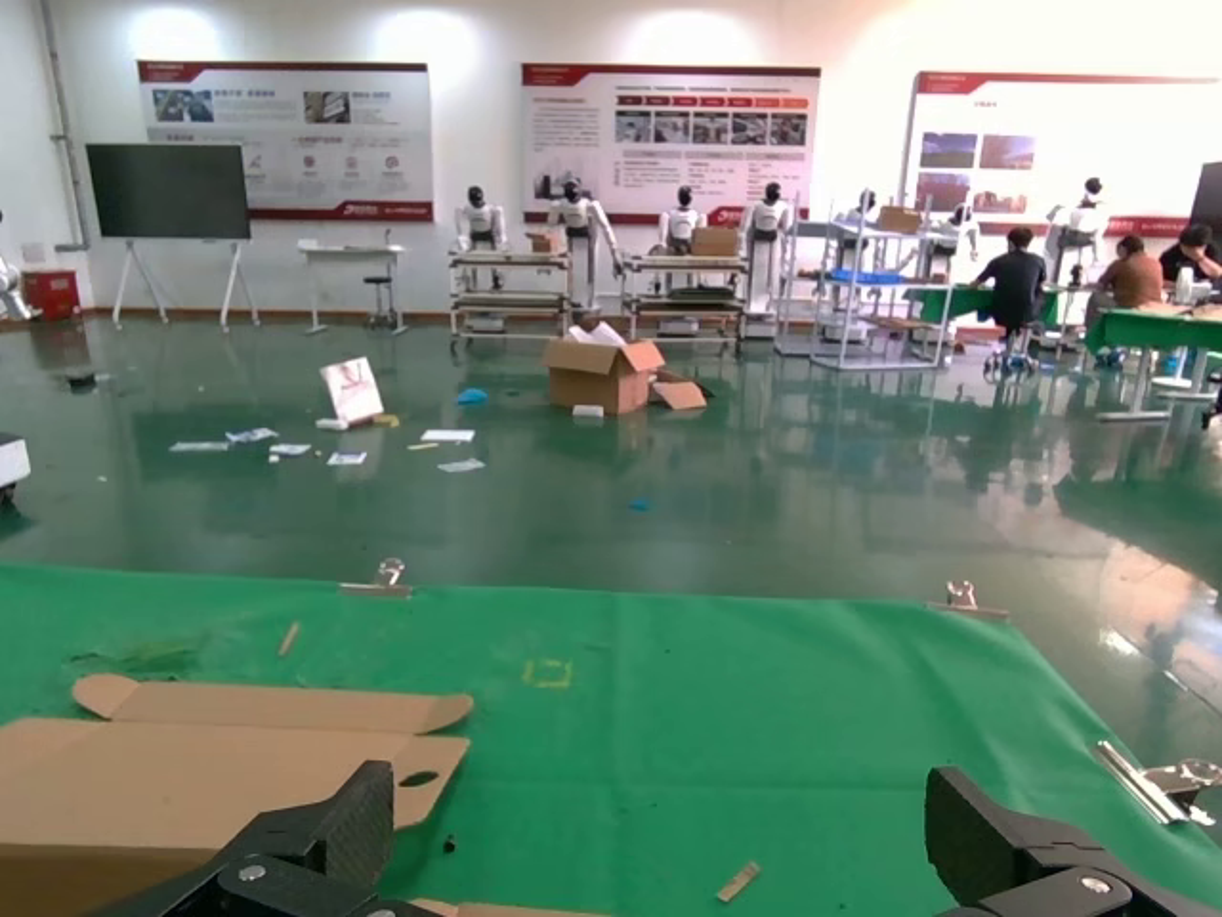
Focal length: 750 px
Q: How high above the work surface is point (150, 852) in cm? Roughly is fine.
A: 5 cm.
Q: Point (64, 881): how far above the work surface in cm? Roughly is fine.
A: 3 cm.
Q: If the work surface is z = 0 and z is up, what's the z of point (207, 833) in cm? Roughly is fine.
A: 5 cm.
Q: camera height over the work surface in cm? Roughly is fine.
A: 35 cm.
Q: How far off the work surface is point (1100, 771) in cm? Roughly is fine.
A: 0 cm.
